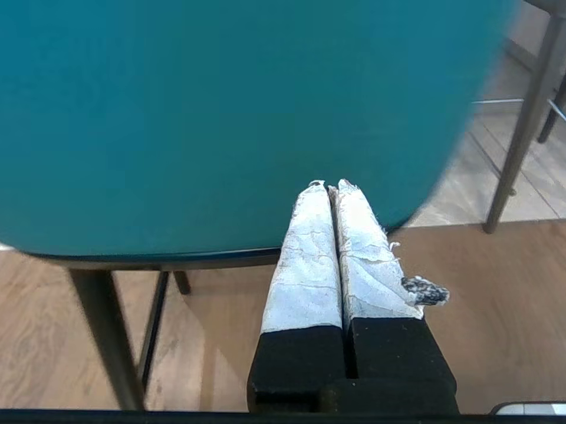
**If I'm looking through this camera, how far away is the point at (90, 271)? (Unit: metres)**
0.367 m

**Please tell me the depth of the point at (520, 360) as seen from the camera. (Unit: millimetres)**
771 mm

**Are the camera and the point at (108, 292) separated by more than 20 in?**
no

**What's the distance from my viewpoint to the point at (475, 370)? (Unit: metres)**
0.763 m

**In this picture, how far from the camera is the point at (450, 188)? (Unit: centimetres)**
118.4 cm

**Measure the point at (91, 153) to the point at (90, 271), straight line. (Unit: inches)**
8.0 in

